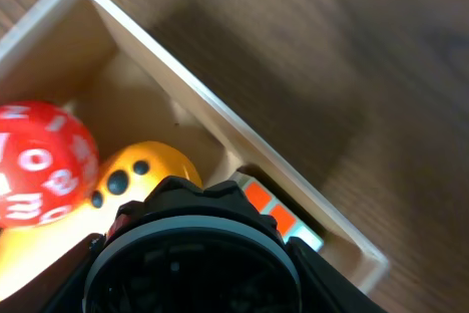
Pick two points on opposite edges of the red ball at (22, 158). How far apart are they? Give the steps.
True size ~ 5.6 cm
Edge pixels: (12, 104), (36, 224)
Apparent size = sqrt((36 - 12)**2 + (224 - 104)**2) = 122 px
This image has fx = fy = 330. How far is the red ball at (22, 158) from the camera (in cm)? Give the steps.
Depth = focal length * true size / apparent size = 330 * 5.6 / 122 = 15.1 cm
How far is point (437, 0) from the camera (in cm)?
25.7
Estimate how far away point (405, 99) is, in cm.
25.2
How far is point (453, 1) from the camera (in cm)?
25.7
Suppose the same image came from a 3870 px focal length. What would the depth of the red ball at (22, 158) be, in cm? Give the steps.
Depth = focal length * true size / apparent size = 3870 * 5.6 / 122 = 177.6 cm
